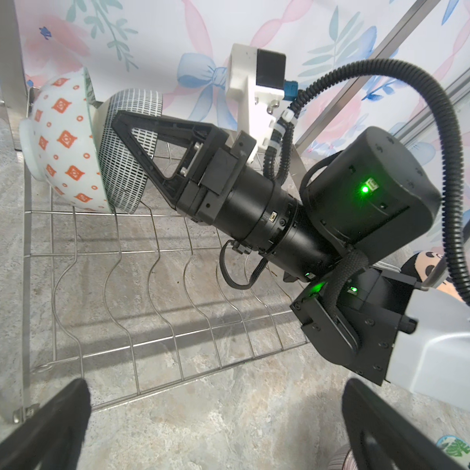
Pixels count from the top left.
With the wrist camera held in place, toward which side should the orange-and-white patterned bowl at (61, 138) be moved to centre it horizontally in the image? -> right
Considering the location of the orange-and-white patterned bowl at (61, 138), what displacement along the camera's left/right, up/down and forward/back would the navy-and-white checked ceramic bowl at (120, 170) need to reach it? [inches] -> left 1.3 inches, up 0.6 inches, back 1.1 inches
